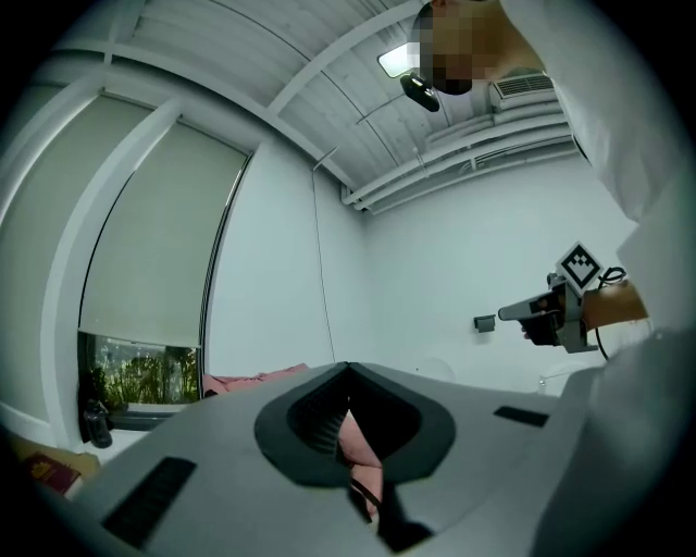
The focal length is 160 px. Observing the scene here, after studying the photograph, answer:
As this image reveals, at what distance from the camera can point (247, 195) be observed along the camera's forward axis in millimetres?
911

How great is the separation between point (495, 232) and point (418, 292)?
3.036ft

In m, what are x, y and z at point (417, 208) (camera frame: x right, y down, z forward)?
(0.803, -0.795, 1.677)

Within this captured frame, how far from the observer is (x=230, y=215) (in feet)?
2.713

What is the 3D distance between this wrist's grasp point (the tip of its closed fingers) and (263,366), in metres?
0.909

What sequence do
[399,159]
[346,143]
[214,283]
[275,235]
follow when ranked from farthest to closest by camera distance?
[399,159] > [346,143] > [275,235] > [214,283]

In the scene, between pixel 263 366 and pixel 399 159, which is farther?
pixel 399 159

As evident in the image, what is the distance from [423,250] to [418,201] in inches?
23.95

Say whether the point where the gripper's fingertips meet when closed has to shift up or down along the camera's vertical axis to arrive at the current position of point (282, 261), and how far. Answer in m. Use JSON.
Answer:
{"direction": "up", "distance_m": 0.167}

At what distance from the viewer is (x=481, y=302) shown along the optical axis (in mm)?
1157

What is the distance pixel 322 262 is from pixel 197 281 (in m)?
0.896

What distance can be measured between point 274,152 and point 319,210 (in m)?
0.663

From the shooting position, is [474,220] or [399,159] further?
[399,159]

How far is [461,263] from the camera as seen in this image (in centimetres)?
131.1

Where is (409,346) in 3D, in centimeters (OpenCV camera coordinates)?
(62.1, 65.9, 147.0)

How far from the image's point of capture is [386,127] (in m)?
1.235

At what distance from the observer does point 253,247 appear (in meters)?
0.900

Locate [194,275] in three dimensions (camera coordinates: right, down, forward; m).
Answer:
(-0.864, -0.018, 0.741)

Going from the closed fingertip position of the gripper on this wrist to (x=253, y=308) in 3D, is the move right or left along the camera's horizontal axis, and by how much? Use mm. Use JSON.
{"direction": "left", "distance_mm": 511}

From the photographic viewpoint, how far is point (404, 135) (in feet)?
4.246

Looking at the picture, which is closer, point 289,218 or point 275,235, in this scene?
point 275,235

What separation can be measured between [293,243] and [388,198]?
139.2 cm

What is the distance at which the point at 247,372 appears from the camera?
0.698m

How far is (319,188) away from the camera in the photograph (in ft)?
5.038

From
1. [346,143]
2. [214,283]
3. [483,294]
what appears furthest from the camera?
[346,143]

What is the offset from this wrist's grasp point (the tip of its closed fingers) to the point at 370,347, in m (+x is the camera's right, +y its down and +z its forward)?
(0.245, 0.653, 1.489)

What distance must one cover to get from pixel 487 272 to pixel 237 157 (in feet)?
7.735
